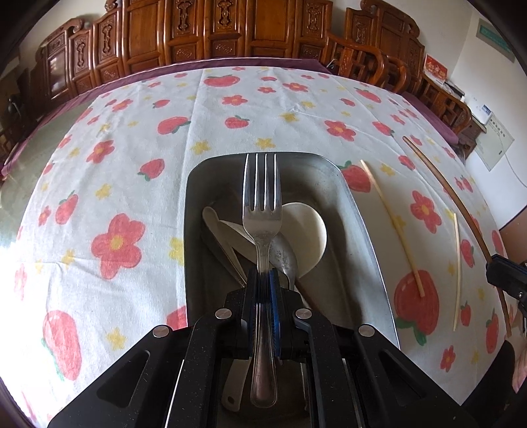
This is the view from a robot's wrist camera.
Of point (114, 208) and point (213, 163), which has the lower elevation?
point (114, 208)
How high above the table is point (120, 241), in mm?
0
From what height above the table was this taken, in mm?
162
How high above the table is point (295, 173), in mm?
33
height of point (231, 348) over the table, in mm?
81
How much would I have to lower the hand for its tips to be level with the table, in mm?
32
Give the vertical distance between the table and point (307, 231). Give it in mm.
29
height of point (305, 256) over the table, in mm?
25
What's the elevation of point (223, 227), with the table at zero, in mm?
16
